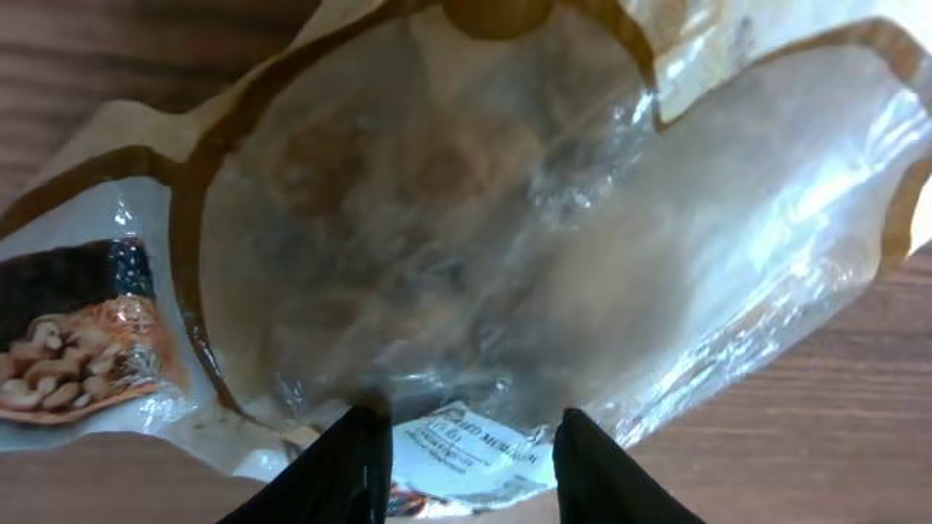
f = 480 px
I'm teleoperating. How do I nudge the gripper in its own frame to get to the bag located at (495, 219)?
Right 0.6 cm, up 3.8 cm, forward 1.9 cm.
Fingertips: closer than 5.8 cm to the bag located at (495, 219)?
Yes.
